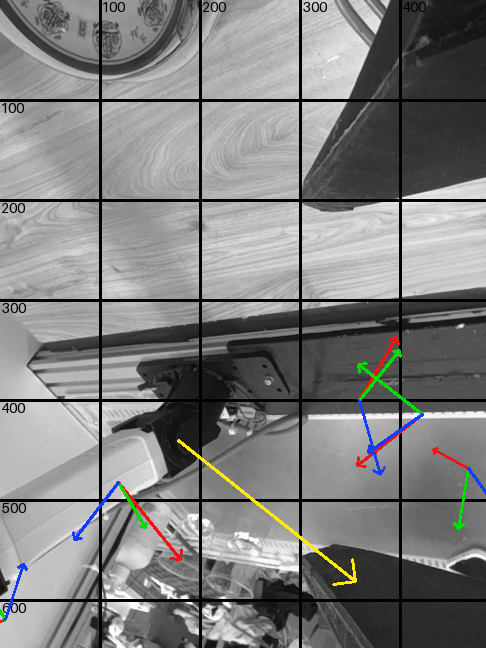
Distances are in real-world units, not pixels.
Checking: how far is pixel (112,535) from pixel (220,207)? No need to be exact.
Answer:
663 millimetres or so.
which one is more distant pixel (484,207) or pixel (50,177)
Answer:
Pixel (50,177) is more distant.
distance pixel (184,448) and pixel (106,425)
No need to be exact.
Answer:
Approximately 346 millimetres.
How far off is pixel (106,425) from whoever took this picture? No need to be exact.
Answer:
The camera is 905 millimetres from pixel (106,425).
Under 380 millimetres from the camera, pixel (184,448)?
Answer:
No
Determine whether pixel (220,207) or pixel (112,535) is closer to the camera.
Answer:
The closer one is pixel (220,207).
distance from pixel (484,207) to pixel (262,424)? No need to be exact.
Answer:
403 millimetres
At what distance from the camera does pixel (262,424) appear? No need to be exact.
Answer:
743 millimetres or so.
